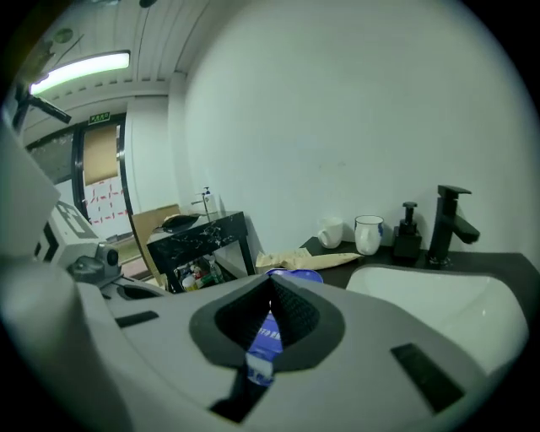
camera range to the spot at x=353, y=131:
11.0 in
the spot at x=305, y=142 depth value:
15.4 in
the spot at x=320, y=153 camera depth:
14.4 in
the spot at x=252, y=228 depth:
28.1 in
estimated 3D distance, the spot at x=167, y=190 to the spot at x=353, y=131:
76.4 in
